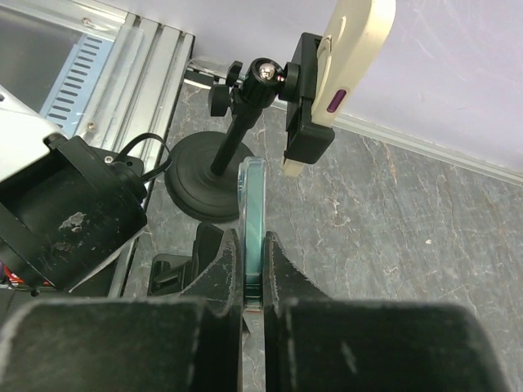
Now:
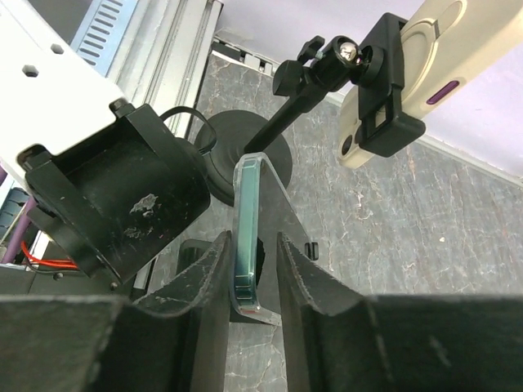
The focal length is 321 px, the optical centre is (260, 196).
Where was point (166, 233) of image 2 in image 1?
[99, 246]
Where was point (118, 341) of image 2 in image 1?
on the gripper
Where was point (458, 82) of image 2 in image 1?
[345, 91]
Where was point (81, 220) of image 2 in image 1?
[15, 237]
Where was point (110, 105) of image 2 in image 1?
[44, 139]
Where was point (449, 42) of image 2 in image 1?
[336, 55]
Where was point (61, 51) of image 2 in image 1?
[2, 99]
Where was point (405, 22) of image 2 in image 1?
[320, 39]
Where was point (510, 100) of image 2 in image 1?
[490, 97]
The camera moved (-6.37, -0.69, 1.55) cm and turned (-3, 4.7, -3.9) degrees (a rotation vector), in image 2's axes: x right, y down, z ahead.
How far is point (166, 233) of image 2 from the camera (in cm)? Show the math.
Match in image 1: (99, 246)
Lens distortion: small
Without the rotation = (99, 246) rotated by (3, -4.7, 3.9) degrees = (63, 218)
Parallax in x = 63 - 166 = -103 px
Pixels from centre = 63 - 260 = -197 px
Depth = (focal length * move right - pixels from centre * move ahead) / parallax = (321 * (-6.37) - (-197) * 1.55) / (-103) = (-2044.77 - (-305.35)) / (-103) = -1739.42 / (-103) = 16.9 cm
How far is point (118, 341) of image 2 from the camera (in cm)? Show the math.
Match in image 1: it moves with the camera, so can't triangulate
Depth by eye: about 3.6 cm
